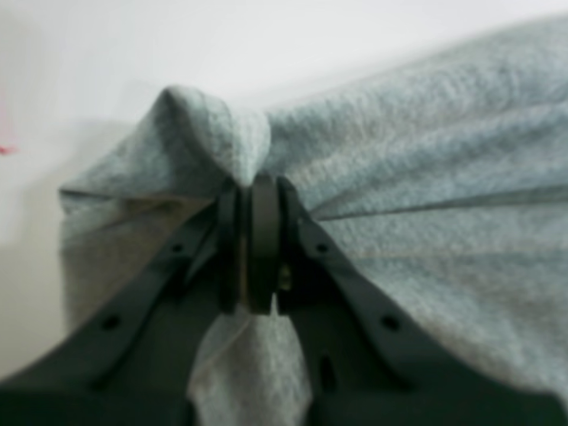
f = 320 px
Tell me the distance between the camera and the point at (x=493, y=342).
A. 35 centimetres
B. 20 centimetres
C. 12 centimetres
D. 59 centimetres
C

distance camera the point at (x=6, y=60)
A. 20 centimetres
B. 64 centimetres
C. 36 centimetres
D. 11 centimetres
D

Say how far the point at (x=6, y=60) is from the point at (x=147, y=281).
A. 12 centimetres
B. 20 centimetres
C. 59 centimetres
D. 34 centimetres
A

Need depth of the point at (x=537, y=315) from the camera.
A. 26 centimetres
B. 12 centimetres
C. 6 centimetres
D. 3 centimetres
B

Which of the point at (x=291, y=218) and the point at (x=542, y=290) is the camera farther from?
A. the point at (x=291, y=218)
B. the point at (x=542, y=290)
B

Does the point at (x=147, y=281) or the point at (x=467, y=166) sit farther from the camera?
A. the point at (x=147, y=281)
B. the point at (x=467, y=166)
B

